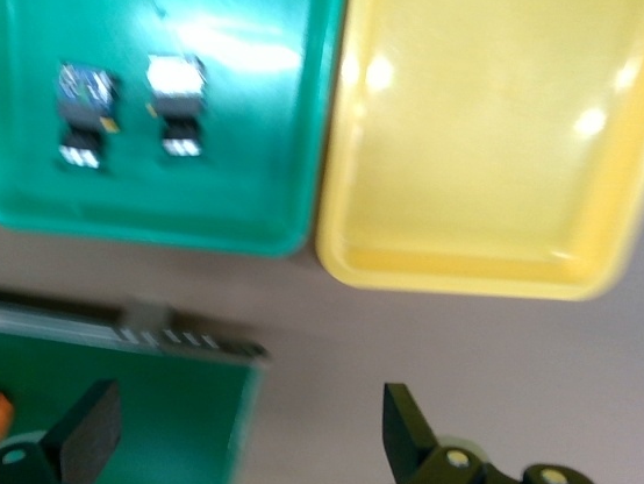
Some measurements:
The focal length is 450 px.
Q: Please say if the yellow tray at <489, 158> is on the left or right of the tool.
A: Right
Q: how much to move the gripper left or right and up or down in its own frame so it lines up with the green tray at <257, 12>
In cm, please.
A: Left: 0.8 centimetres and up: 20.0 centimetres
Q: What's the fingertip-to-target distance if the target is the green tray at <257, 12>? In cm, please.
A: Roughly 27.6 centimetres
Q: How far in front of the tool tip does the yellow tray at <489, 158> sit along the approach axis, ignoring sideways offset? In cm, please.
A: Roughly 22.3 centimetres
